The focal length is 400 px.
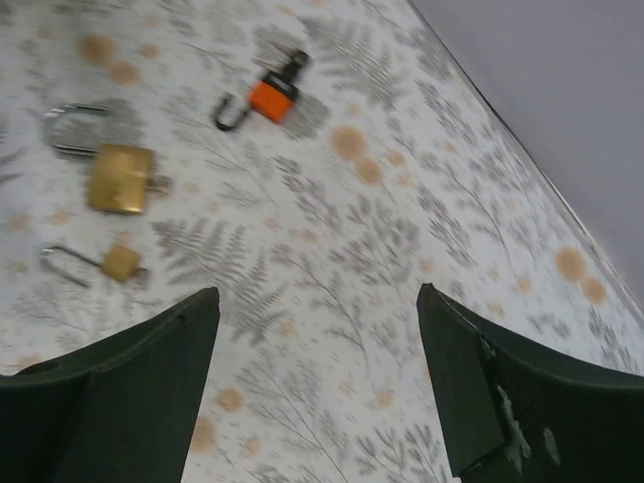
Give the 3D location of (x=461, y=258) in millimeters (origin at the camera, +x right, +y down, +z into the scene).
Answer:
(152, 13, 431)

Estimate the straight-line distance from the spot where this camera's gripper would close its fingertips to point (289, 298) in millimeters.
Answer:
245

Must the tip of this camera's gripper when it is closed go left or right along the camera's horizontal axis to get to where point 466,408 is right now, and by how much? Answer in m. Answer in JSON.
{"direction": "right", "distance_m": 0.039}

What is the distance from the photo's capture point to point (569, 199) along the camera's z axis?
470 mm

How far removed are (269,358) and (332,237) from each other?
135 millimetres

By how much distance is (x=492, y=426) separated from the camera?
0.09 m

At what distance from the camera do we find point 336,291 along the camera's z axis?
39.9 centimetres

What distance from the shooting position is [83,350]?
0.09 meters

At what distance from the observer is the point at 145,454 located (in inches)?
3.51

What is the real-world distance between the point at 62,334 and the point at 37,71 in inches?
10.64

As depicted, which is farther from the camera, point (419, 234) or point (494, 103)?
point (494, 103)

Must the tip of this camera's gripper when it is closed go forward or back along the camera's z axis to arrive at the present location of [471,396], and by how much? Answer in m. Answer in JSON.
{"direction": "back", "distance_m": 0.051}

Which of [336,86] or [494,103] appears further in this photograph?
[494,103]

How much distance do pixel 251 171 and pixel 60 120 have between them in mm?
196

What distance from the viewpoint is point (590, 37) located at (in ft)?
1.20

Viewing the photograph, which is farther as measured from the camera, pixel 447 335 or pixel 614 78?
pixel 614 78

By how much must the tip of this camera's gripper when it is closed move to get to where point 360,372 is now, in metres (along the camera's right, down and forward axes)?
(0.039, 0.104, 0.235)

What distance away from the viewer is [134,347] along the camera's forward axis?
88mm

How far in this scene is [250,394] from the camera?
14.29 inches

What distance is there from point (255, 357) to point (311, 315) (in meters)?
0.07

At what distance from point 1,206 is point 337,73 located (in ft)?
1.22

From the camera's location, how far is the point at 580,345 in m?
0.43

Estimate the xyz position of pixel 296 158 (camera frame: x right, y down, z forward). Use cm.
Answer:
(-2.8, -9.4, 42.7)

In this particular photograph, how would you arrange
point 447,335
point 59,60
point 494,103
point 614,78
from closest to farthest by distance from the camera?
point 447,335 < point 614,78 < point 59,60 < point 494,103

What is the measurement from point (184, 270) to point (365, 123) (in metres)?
0.26

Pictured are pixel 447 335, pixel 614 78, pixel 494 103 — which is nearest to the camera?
pixel 447 335

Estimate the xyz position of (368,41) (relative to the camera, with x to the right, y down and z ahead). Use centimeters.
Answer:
(5.7, -24.9, 47.9)
